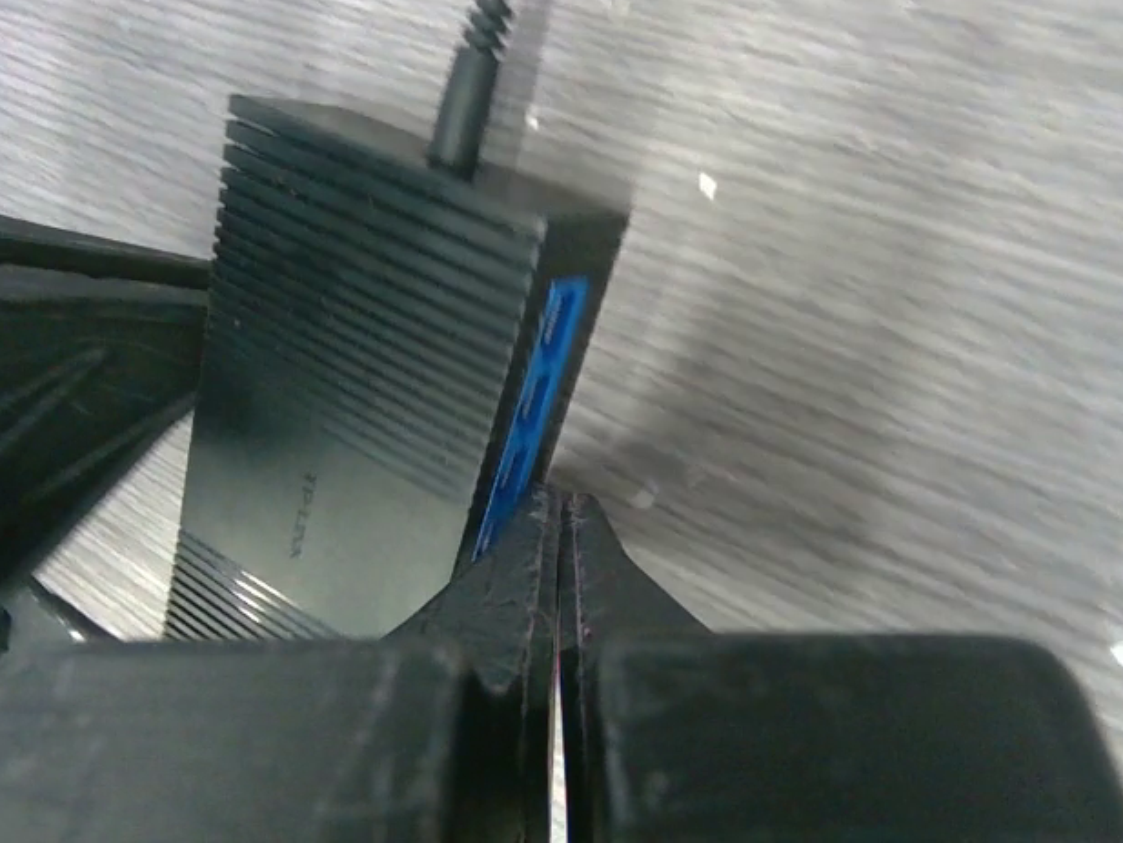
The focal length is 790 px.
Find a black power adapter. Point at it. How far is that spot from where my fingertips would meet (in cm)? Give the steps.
Where the fingertips would meet: at (560, 511), depth ≈ 14.9 cm
Black power adapter: at (412, 270), depth ≈ 12.2 cm
Forward = object depth − fingertip depth = 12.2 − 14.9 = -2.7 cm
Right of the fingertips ≈ -2.2 cm
Down from the fingertips ≈ -4.1 cm
Total distance = √(forward² + right² + down²) = √((-2.7)² + (-2.2)² + (-4.1)²) = 5.4 cm
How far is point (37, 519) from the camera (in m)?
0.14
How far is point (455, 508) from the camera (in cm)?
12.8
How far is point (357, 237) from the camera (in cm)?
12.5
